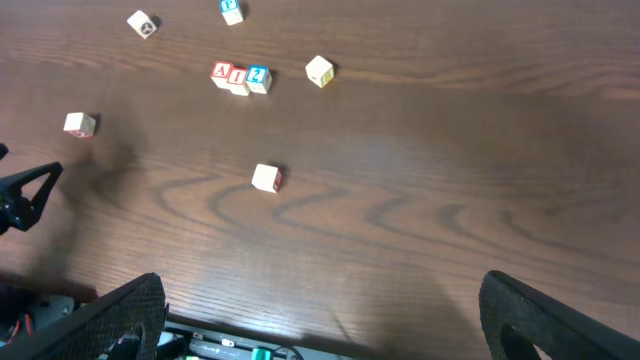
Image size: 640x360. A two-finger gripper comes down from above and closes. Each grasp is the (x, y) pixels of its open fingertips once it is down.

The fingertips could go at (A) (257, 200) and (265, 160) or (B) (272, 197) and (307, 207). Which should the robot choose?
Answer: A

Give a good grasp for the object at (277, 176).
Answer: [[247, 197], [293, 165]]

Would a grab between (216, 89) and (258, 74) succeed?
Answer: No

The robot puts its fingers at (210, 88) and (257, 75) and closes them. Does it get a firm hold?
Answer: No

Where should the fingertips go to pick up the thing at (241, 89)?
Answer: [[231, 101], [242, 63]]

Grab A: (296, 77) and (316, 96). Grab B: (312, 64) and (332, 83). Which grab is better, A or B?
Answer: B

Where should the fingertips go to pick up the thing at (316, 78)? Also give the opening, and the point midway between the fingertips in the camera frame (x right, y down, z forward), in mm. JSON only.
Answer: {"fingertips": [[300, 65], [346, 79]], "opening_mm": 82, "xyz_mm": [10, -169, 516]}

